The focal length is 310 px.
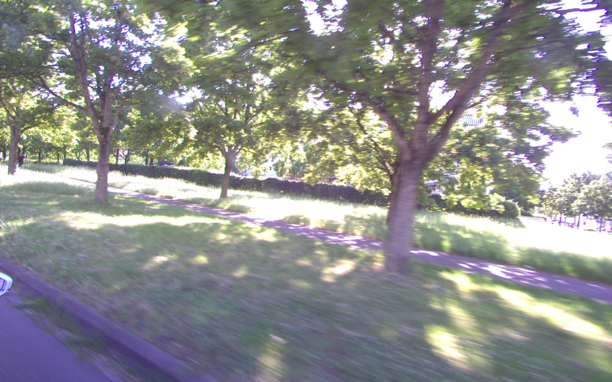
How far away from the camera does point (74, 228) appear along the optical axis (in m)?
6.40

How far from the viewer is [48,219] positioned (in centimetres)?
700

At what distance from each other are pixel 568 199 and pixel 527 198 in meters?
50.6

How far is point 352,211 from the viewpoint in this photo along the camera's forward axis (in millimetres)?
24277

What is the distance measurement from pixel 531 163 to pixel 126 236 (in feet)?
45.0

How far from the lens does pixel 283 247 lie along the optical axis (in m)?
7.04

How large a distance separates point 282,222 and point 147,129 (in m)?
10.2

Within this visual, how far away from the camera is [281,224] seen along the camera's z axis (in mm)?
11991

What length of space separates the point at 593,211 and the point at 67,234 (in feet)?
202

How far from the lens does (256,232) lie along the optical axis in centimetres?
897

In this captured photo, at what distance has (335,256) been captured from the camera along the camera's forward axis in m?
6.93

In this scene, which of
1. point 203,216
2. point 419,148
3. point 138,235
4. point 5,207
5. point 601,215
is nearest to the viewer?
point 419,148

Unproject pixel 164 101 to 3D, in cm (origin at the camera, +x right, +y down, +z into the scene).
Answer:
(-511, -338, 1126)

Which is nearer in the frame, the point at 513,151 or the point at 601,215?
the point at 513,151

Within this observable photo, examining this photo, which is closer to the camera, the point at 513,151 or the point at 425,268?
the point at 425,268

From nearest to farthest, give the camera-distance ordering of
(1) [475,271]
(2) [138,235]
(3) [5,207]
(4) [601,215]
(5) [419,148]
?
(5) [419,148]
(2) [138,235]
(1) [475,271]
(3) [5,207]
(4) [601,215]

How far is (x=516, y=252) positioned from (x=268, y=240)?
22.1ft

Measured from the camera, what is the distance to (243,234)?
825 cm

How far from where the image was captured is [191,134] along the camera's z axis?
1145 centimetres

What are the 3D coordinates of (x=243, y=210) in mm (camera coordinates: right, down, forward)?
(-3048, 517, 15076)

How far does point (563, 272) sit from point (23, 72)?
1553cm

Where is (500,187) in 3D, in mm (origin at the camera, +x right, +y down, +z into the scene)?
(6997, -430, 11391)

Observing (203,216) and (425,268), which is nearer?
(425,268)
